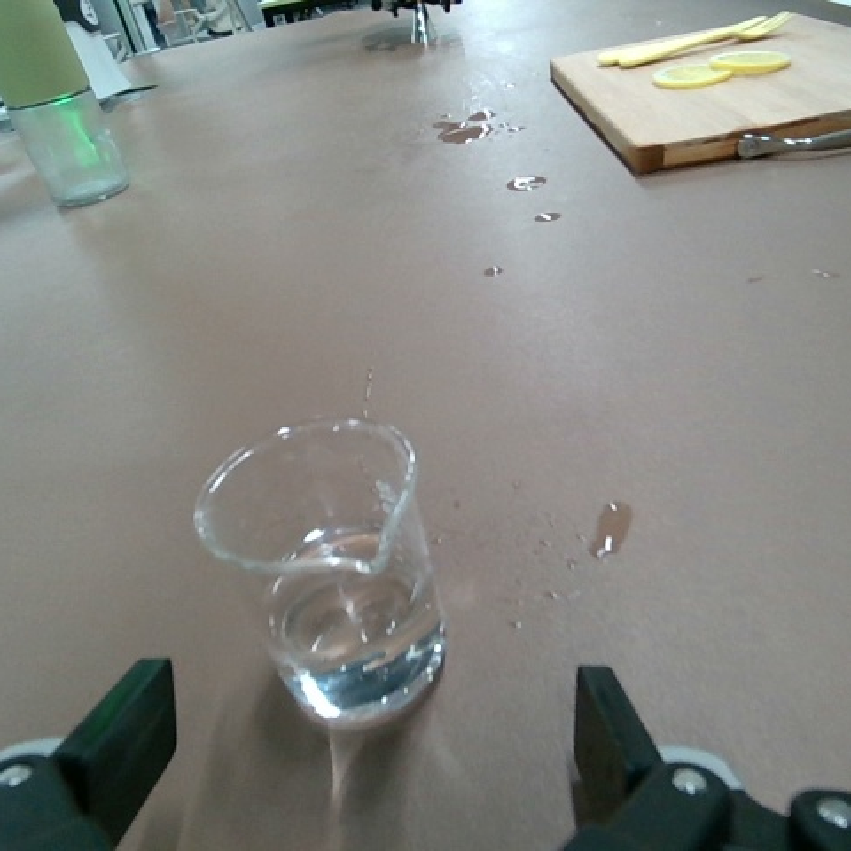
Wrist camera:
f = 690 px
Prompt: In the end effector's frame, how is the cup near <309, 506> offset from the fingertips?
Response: 1.1 in to the left, 1.0 in up and 2.8 in forward

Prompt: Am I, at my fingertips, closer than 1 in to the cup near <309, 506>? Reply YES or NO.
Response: NO

